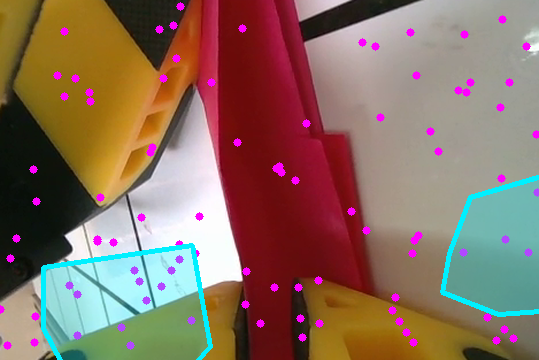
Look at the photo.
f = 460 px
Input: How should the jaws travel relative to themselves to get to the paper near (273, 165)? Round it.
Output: 0 inches right; 1 inch up; 1 inch forward
